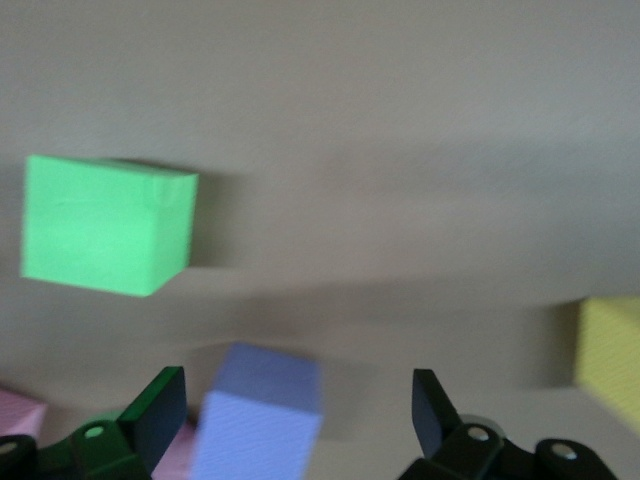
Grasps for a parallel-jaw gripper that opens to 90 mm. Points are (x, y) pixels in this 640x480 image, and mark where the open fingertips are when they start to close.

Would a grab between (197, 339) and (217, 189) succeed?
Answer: No

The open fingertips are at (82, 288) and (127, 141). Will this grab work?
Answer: Yes

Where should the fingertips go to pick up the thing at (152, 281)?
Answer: [[116, 295], [127, 137]]

